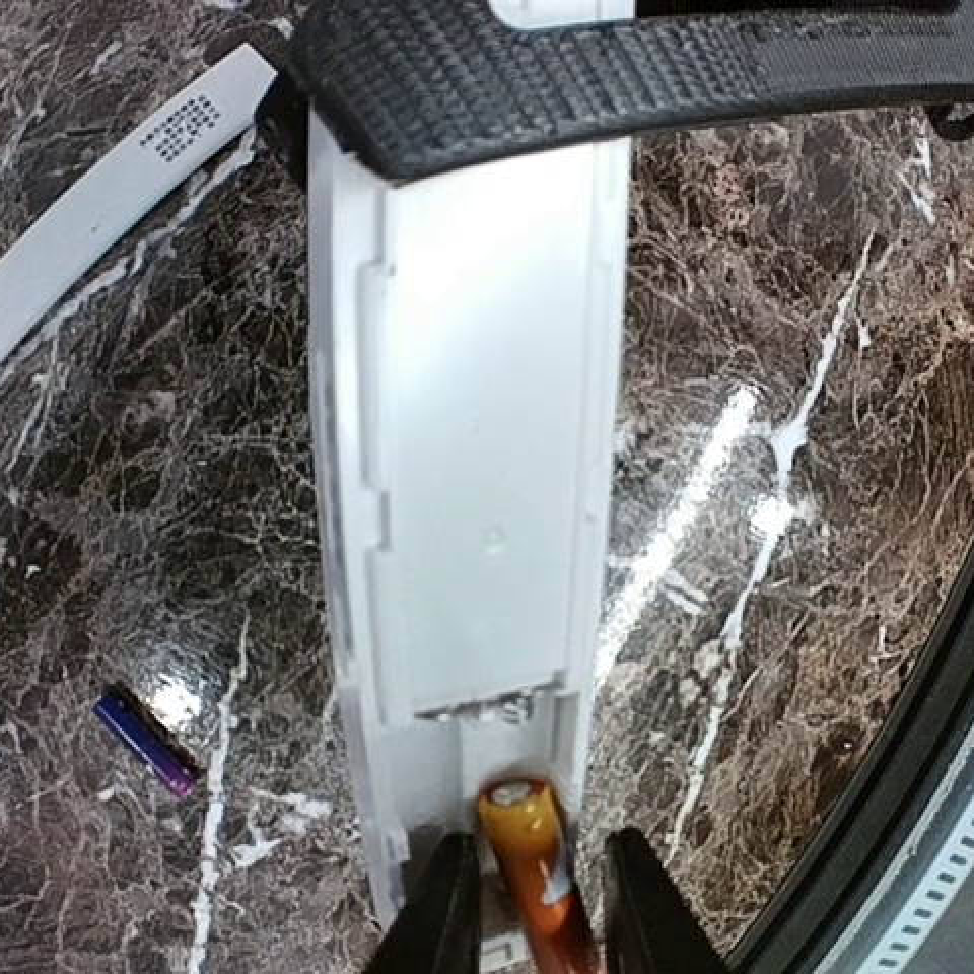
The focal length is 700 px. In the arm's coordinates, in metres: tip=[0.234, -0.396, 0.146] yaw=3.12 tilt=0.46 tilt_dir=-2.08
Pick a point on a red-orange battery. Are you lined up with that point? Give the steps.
Red-orange battery: pixel (518, 810)
Where the gripper would land: (543, 858)
Offset right in the picture ≈ -0.005 m
Offset up in the picture ≈ 0.013 m
Picture right, in the arm's axes = (cos(yaw), sin(yaw)) = (cos(3.12), sin(3.12)) = (-1.000, 0.022)
Picture up, in the arm's axes = (-sin(yaw), cos(yaw)) = (-0.022, -1.000)
Move = offset right × picture right + offset up × picture up = -0.005 × (-1.000, 0.022) + 0.013 × (-0.022, -1.000) = (0.005, -0.013) m
Target = tip + move = (0.234, -0.396) + (0.005, -0.013) = (0.239, -0.409) m
Length of the move = √(0.005² + (-0.013)²) = 0.014 m
Lined up (within 0.02 m)? 0.014 < 0.02, so yes
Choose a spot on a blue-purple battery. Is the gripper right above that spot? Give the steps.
Blue-purple battery: pixel (112, 709)
Where the gripper would land: (543, 858)
Offset right in the picture ≈ -0.113 m
Offset up in the picture ≈ -0.015 m, ignoring height (the point only appears above the landing spot because of the viewpoint)
Picture right, in the arm's axes = (cos(yaw), sin(yaw)) = (cos(3.12), sin(3.12)) = (-1.000, 0.022)
Picture up, in the arm's axes = (-sin(yaw), cos(yaw)) = (-0.022, -1.000)
Move = offset right × picture right + offset up × picture up = -0.113 × (-1.000, 0.022) + (-0.015) × (-0.022, -1.000) = (0.113, 0.013) m
Target = tip + move = (0.234, -0.396) + (0.113, 0.013) = (0.347, -0.383) m
Length of the move = √(0.113² + 0.013²) = 0.114 m
Lined up (within 0.02 m)? 0.114 ≥ 0.02, so no
